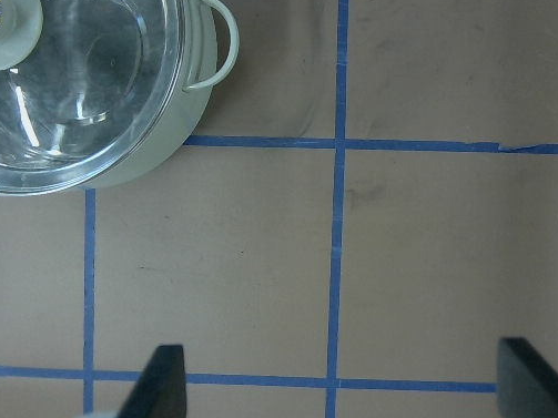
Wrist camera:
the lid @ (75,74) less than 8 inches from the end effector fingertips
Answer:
No
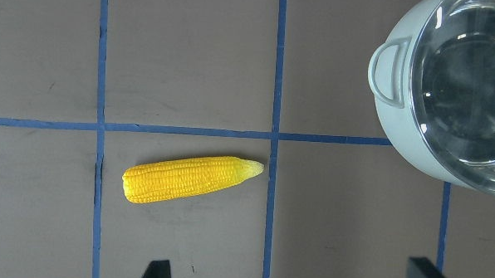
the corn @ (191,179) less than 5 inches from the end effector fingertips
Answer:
No
